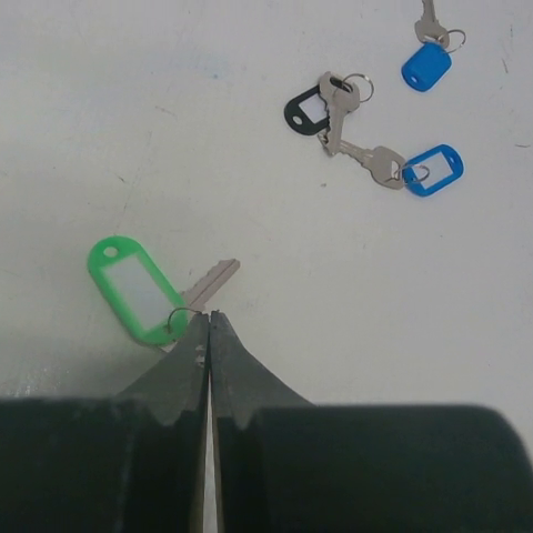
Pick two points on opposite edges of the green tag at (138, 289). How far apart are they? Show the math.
Real size ≈ 2.4 cm
Edges: (113, 309), (161, 273)
Size in the image = √((161 − 113)² + (309 − 273)²) = 60 px
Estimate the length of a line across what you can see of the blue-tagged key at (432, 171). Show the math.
Real size ≈ 2.2 cm
Edges: (424, 154), (441, 188)
Size in the image = √((441 − 424)² + (188 − 154)²) = 38 px
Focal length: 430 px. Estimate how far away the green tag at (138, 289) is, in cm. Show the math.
Depth = focal length × real size / size in the image = 430 × 2.4 / 60 = 17.2 cm
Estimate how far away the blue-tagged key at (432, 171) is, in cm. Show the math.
Depth = focal length × real size / size in the image = 430 × 2.2 / 38 = 24.9 cm
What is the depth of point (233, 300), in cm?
17.9
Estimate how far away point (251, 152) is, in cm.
20.8
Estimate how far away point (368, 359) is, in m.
0.189
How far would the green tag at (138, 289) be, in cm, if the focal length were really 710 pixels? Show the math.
Depth = focal length × real size / size in the image = 710 × 2.4 / 60 = 28.4 cm
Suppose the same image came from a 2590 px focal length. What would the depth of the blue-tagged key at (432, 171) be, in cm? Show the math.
Depth = focal length × real size / size in the image = 2590 × 2.2 / 38 = 149.9 cm
